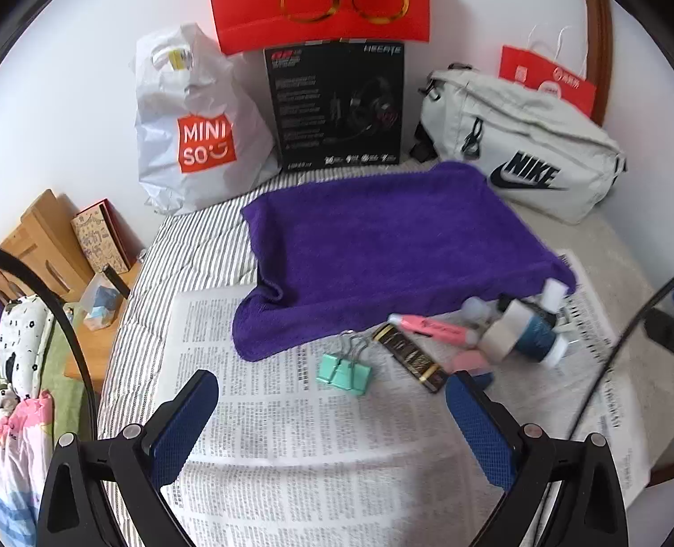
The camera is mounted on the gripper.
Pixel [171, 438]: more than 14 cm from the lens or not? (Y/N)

N.

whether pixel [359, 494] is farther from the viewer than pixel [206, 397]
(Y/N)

Y.

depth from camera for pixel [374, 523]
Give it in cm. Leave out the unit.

13.3

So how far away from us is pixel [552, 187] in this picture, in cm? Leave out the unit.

32.6

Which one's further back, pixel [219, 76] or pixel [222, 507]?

pixel [219, 76]

